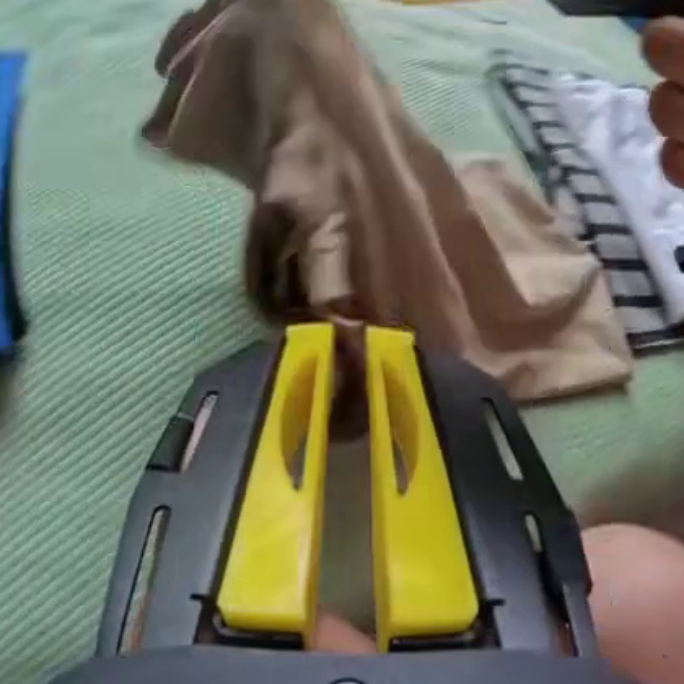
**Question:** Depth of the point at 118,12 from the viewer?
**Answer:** approx. 19.1 inches

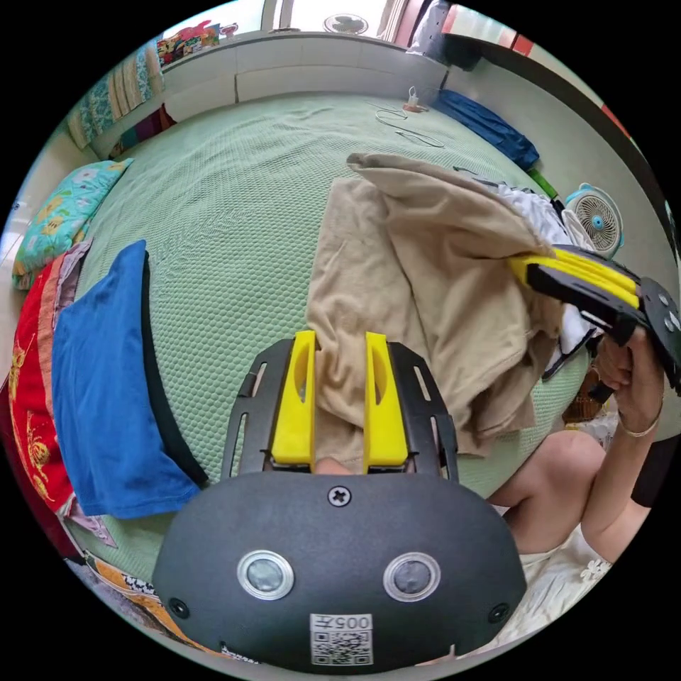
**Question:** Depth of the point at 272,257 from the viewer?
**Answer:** approx. 8.8 inches

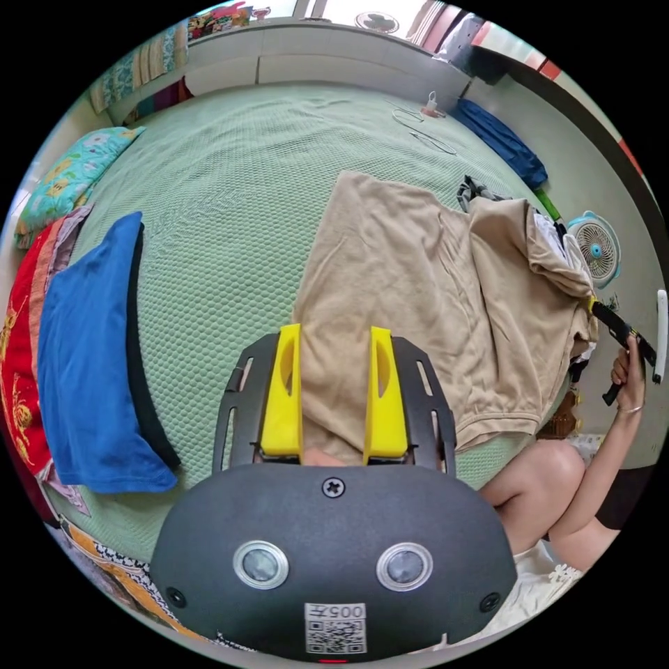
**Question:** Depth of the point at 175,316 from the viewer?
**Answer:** approx. 6.9 inches

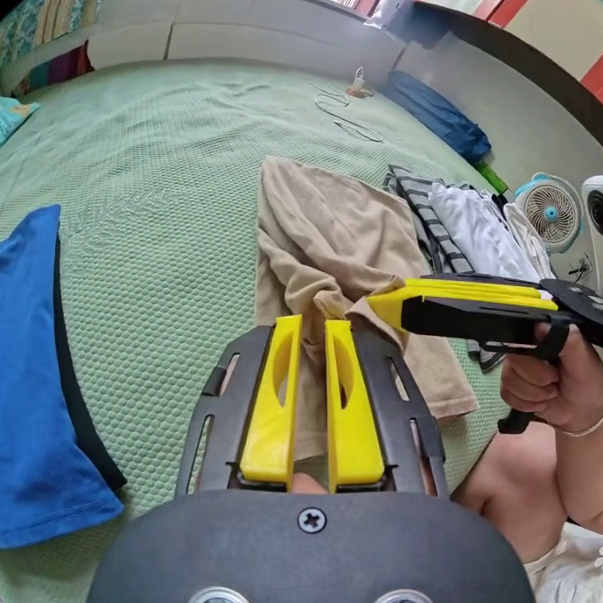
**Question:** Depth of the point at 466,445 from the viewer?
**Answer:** approx. 10.7 inches

